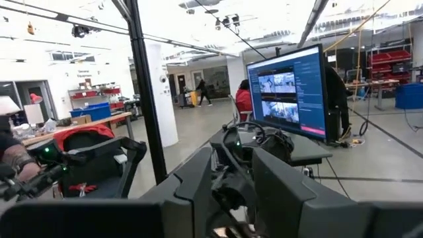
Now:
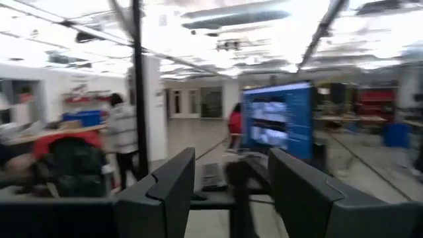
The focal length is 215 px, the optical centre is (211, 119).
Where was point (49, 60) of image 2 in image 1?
[52, 58]
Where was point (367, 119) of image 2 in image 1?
[379, 82]
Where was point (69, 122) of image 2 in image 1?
[80, 117]
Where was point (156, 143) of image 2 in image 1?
[166, 129]
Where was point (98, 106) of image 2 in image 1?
[106, 99]
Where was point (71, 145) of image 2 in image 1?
[84, 138]
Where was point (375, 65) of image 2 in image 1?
[385, 24]
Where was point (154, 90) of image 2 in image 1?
[160, 77]
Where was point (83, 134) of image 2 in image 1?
[96, 127]
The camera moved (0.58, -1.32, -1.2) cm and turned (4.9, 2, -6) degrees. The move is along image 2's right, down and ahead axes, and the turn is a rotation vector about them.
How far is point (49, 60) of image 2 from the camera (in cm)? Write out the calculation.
Same point in image 1: (52, 58)
Lens distortion: small
Without the rotation = (52, 58) rotated by (-4.9, -2, 6) degrees = (50, 60)
Parallax in x = 50 - 49 = 1 px, too small to triangulate
Depth by eye ≈ 471.4 cm
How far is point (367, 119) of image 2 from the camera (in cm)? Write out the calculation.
Same point in image 1: (379, 82)
Lens distortion: small
Without the rotation = (379, 82) rotated by (-4.9, -2, 6) degrees = (368, 118)
Parallax in x = 368 - 367 = 1 px, too small to triangulate
Depth by eye ≈ 549.4 cm
